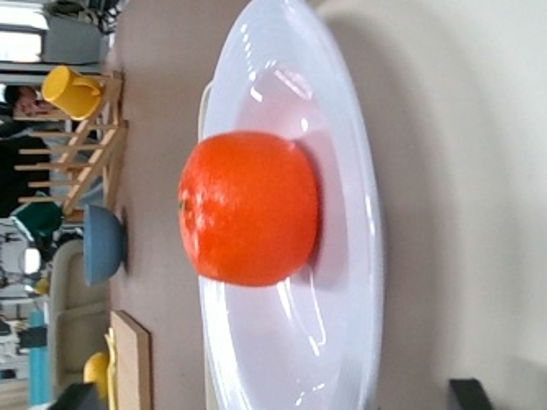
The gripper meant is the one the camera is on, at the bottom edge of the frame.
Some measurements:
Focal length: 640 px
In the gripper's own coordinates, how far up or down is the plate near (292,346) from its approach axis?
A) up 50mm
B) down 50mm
B)

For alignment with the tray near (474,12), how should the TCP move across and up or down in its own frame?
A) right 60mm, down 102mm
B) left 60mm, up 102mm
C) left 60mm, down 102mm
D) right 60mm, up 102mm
D)

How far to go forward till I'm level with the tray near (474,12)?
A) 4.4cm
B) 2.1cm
A)

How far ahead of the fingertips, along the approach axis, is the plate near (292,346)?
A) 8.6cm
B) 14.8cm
B)

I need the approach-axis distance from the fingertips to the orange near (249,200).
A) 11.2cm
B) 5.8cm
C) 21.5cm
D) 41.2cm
A)

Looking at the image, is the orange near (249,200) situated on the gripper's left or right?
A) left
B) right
A)

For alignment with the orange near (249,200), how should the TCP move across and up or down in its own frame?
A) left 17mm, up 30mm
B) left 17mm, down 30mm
A)

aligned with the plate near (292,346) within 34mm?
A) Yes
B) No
B)

